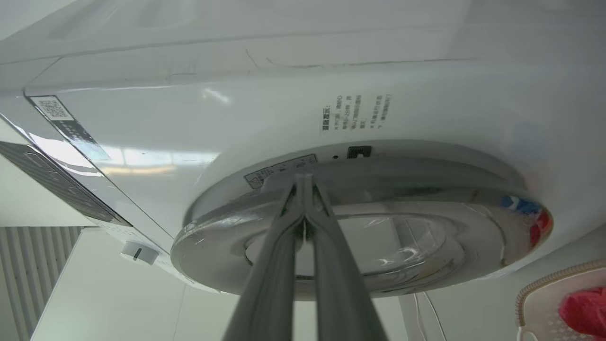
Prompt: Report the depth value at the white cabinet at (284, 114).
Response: It's 16.4 cm away.

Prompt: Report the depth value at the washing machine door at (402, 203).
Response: It's 16.2 cm away.

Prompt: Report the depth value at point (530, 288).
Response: It's 38.8 cm away.

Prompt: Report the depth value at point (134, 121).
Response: It's 16.4 cm away.

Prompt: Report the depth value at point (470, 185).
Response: It's 16.6 cm away.

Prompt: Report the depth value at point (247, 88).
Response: It's 14.8 cm away.

